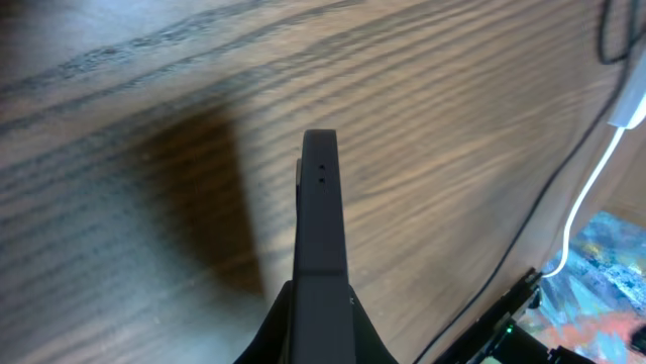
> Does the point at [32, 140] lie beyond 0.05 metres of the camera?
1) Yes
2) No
1
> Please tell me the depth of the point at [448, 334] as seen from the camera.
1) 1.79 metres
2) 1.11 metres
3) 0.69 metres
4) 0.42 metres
4
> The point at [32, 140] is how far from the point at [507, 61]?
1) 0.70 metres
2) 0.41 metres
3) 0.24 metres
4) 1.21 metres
3
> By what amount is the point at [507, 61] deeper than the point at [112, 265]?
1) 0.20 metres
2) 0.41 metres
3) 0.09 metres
3
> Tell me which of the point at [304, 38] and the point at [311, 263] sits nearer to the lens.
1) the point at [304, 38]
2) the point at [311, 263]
2
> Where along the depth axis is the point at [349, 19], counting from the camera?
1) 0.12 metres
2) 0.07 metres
1
